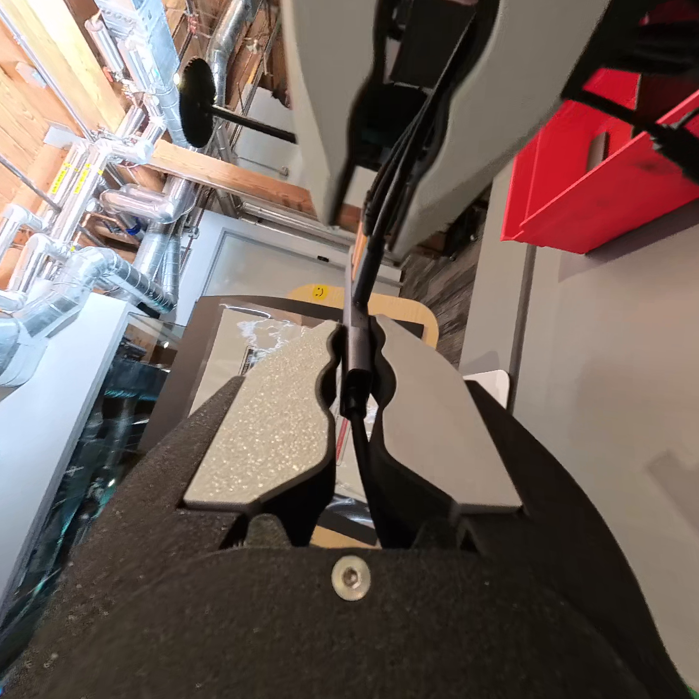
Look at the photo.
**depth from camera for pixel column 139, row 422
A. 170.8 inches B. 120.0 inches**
A. 170.8 inches

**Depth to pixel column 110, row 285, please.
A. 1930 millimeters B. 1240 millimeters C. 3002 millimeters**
C. 3002 millimeters

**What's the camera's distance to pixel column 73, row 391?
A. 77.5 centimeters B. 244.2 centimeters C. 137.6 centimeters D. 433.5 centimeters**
B. 244.2 centimeters

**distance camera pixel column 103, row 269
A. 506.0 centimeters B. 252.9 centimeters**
B. 252.9 centimeters

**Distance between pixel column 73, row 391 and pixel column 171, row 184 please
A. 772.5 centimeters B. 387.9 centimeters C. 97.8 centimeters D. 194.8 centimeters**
D. 194.8 centimeters

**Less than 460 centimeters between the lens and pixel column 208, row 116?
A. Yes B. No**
A. Yes

